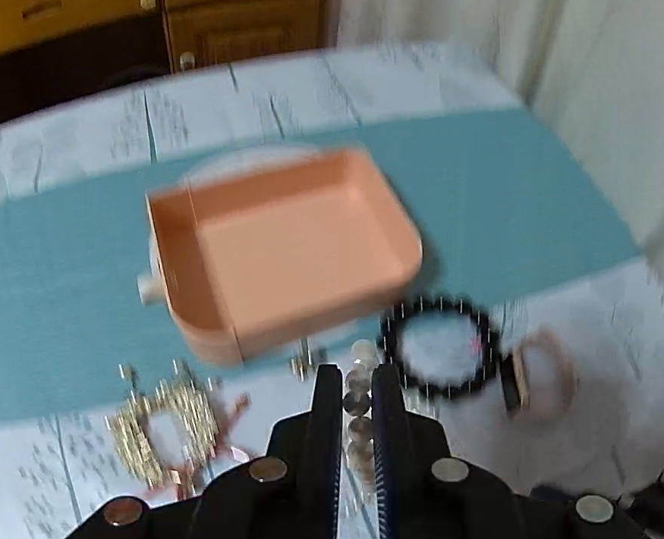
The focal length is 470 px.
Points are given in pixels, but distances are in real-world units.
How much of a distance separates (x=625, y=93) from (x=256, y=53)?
799 mm

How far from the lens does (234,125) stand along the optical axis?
441 mm

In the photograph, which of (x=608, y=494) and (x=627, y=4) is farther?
(x=627, y=4)

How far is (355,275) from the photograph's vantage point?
0.354 meters

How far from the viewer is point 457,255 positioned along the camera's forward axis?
372mm

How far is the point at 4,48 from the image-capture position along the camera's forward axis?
700 mm

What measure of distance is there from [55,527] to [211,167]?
32.3 cm

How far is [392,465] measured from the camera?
81 millimetres

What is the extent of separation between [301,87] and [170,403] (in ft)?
1.158

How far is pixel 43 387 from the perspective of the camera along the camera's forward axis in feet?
0.938

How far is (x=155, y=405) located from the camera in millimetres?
289

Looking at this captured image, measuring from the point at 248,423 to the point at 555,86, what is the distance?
474mm

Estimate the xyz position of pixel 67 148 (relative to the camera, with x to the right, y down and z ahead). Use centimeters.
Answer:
(-27.4, -12.3, 41.5)

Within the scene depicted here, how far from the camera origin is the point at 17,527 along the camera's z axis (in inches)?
8.98

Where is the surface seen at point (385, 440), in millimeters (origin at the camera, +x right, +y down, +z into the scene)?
(10, 34, 88)

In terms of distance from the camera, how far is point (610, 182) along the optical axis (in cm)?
41.2

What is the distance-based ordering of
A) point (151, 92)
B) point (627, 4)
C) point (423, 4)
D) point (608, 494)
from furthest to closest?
point (423, 4) → point (151, 92) → point (627, 4) → point (608, 494)

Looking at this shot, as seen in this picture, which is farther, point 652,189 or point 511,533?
point 652,189

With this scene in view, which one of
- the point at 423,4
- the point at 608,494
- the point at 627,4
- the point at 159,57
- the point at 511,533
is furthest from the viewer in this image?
the point at 159,57

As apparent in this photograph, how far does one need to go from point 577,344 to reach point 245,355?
25.4cm

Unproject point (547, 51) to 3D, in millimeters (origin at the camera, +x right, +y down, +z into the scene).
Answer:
(257, -261, 473)

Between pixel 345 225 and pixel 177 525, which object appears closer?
pixel 177 525

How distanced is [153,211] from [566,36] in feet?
1.506
